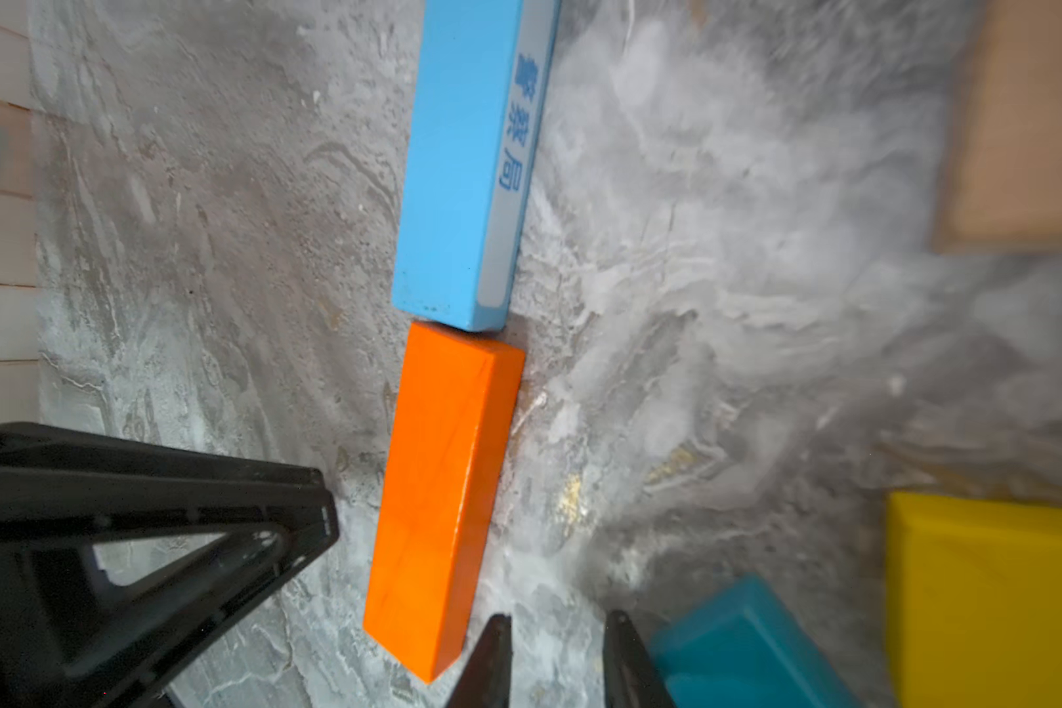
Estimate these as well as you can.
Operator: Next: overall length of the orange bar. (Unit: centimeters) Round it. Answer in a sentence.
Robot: It's 9 cm long.
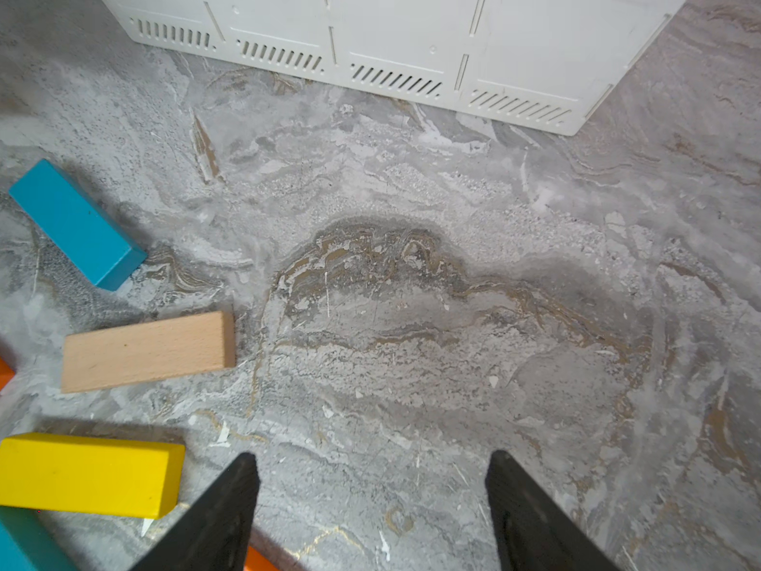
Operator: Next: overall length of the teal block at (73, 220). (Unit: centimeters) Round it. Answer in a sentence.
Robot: It's 9 cm long.
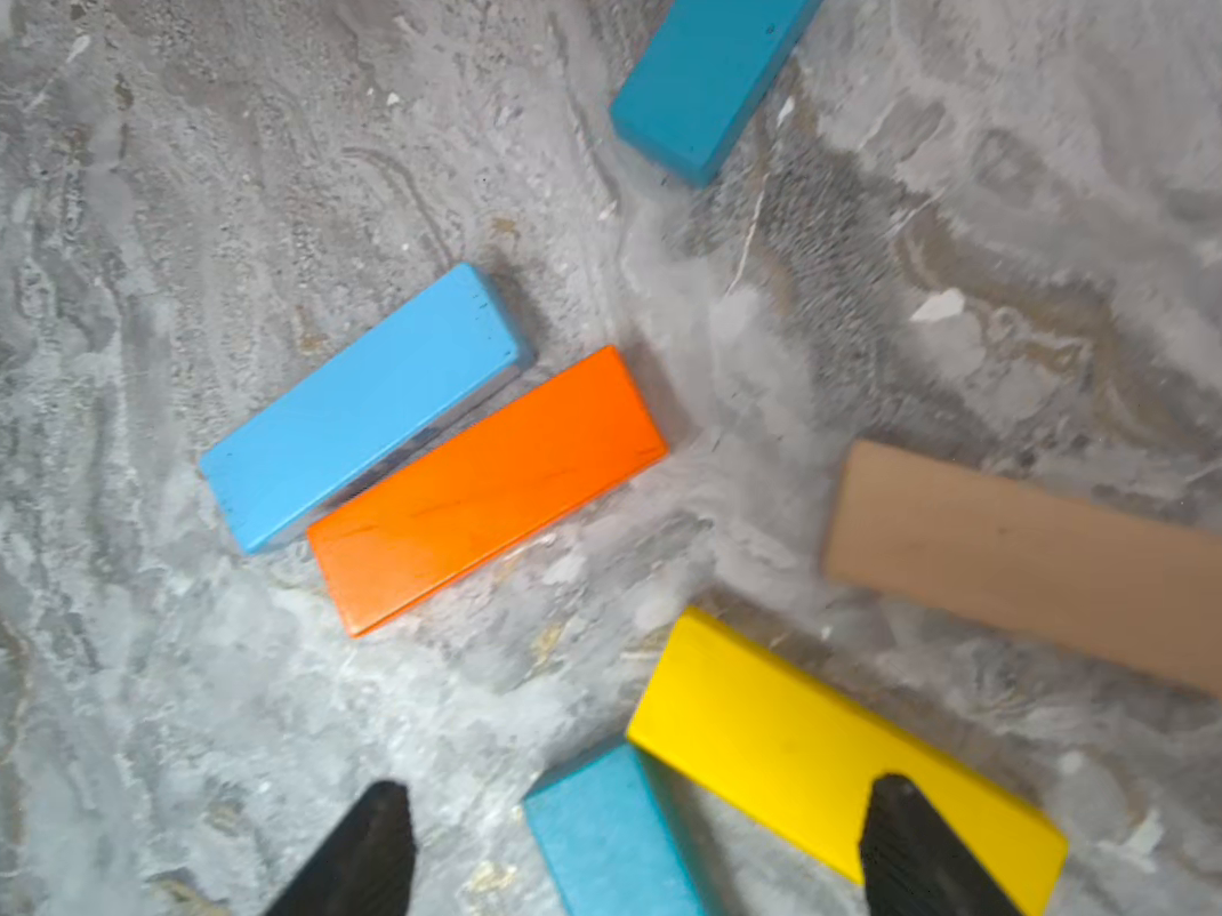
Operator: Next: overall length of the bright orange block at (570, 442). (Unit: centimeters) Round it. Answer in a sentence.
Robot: It's 9 cm long.
